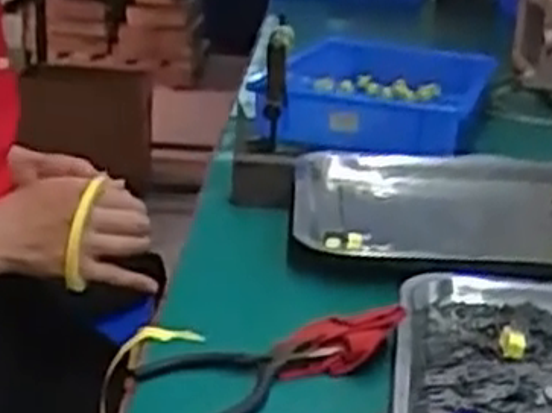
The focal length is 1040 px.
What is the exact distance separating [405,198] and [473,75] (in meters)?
0.259

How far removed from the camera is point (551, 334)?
692 mm

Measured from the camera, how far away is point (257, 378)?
24.69 inches

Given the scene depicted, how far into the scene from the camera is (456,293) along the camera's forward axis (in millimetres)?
734

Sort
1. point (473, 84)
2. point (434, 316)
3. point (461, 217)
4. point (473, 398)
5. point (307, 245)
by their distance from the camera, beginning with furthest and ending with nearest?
point (473, 84) > point (461, 217) > point (307, 245) > point (434, 316) > point (473, 398)

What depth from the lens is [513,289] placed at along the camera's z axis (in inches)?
29.17

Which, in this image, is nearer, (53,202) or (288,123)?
(53,202)

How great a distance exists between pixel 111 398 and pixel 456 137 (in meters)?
0.532

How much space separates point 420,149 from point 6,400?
471mm

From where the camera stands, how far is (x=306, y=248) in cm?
79.8

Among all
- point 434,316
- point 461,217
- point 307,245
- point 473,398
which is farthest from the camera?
point 461,217

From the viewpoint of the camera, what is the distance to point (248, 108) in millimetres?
1156

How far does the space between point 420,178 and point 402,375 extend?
1.324ft

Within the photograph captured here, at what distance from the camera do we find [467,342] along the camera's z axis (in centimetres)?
67.6

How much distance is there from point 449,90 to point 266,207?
445 millimetres

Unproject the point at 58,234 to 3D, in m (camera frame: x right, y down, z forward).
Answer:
(-0.172, 0.022, 0.845)

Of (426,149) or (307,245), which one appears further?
(426,149)

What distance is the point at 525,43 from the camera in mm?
1425

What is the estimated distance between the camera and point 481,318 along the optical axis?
0.715 meters

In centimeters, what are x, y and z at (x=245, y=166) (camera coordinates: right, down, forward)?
(-2.6, -3.5, 91.5)

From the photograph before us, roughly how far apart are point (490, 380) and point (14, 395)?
41.4 centimetres

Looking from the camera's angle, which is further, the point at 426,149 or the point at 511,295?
the point at 426,149

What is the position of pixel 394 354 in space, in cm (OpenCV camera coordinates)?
(7.3, 9.1, 63.5)
